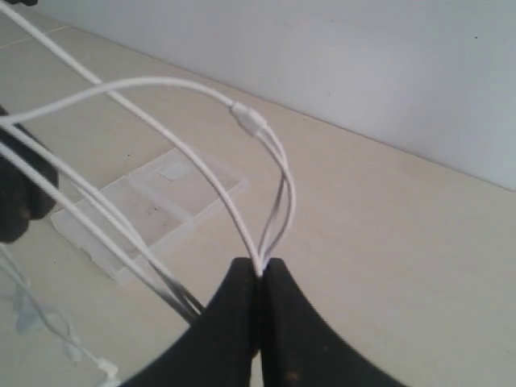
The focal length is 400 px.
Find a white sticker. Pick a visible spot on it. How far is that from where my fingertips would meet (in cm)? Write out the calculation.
Where the fingertips would meet: at (254, 283), depth ≈ 12.0 cm
White sticker: at (178, 169), depth ≈ 52.8 cm
Forward = object depth - fingertip depth = 52.8 - 12.0 = 40.8 cm
Right of the fingertips ≈ -10.3 cm
Down from the fingertips ≈ -4.3 cm
Straight-line distance = sqrt(forward^2 + right^2 + down^2) = sqrt(40.8^2 + (-10.3)^2 + (-4.3)^2) = 42.3 cm
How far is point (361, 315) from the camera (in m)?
0.370
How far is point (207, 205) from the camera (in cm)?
47.6
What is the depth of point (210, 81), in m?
0.733
